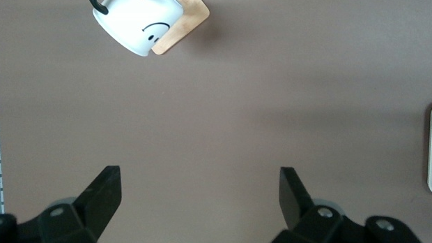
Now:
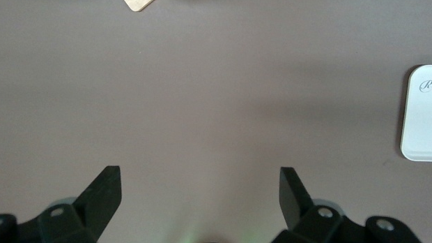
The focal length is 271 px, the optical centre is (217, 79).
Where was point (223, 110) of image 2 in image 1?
[244, 147]
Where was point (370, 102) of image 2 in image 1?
[391, 138]
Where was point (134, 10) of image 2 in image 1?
[157, 53]
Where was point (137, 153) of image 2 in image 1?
[160, 190]
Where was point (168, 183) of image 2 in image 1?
[190, 221]
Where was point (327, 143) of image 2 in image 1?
[350, 179]
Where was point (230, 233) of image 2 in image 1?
out of view
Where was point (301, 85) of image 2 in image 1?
[320, 122]
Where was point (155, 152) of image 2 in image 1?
[177, 190]
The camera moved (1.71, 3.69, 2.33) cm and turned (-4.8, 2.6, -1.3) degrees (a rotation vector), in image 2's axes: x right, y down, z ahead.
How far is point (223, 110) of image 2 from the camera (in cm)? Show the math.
Same point in image 1: (244, 147)
Lens distortion: small
Without the rotation = (244, 147) rotated by (4.8, -2.6, 1.3) degrees = (230, 124)
Shift in y = 124 − 110 = 14 px
Pixels from centre = 124 − 79 = 45 px
Depth = (focal length × move down − pixels from centre × move ahead) / shift = (271 × 3.69 − 45 × 2.33) / 14 = (999.99 − 104.85) / 14 = 895.14 / 14 = 63.9 cm
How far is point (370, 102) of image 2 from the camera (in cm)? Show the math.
Same point in image 1: (391, 138)
Lens distortion: small
Without the rotation = (391, 138) rotated by (4.8, -2.6, 1.3) degrees = (371, 117)
Shift in y = 117 − 102 = 15 px
Pixels from centre = 117 − 79 = 38 px
Depth = (focal length × move down − pixels from centre × move ahead) / shift = (271 × 3.69 − 38 × 2.33) / 15 = (999.99 − 88.54) / 15 = 911.45 / 15 = 60.8 cm
